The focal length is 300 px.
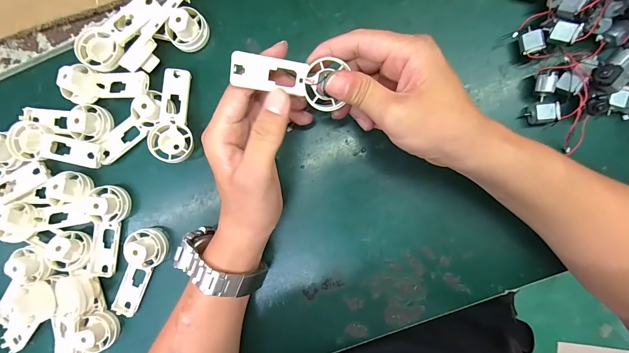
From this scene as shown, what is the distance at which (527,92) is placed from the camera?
0.289 metres

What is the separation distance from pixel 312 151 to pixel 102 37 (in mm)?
239

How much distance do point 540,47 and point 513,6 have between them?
0.177ft

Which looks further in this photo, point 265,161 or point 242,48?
point 242,48

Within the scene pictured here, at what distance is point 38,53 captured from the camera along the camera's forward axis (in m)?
0.321

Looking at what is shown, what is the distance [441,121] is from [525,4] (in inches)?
7.74

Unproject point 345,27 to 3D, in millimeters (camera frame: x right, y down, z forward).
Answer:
(32, -155, 306)

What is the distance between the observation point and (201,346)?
250 millimetres

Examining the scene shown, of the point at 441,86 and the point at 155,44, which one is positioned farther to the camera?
the point at 155,44

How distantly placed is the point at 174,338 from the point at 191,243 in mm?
78

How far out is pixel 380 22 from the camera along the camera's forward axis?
0.300m

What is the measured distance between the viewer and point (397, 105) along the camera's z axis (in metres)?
0.199

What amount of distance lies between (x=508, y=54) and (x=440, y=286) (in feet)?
0.790

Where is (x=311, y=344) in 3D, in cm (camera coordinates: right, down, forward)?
(-0.3, 17.4, 30.7)

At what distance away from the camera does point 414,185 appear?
0.294 metres

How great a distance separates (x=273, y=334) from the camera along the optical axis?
308 mm

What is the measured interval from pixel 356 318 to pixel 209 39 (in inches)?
12.75

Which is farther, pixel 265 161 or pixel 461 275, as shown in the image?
pixel 461 275

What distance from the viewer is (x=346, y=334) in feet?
0.996

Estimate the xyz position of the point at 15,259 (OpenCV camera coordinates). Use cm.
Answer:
(-29.7, 8.3, 29.4)

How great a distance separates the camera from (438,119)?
19.8 centimetres
